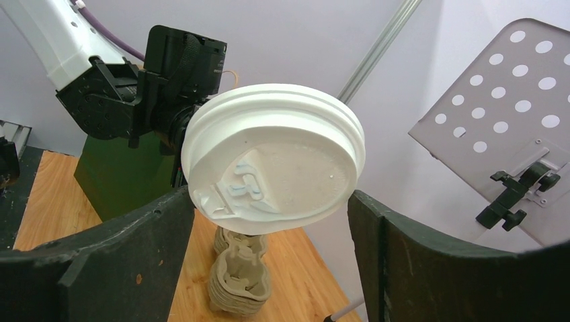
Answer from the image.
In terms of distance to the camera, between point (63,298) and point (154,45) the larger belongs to point (154,45).
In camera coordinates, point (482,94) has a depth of 503 millimetres.
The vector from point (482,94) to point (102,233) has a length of 598 millimetres.
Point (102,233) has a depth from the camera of 87 millimetres.
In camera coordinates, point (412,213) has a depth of 709 millimetres.
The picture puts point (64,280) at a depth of 61 millimetres.
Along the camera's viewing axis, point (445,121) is 540 millimetres out.
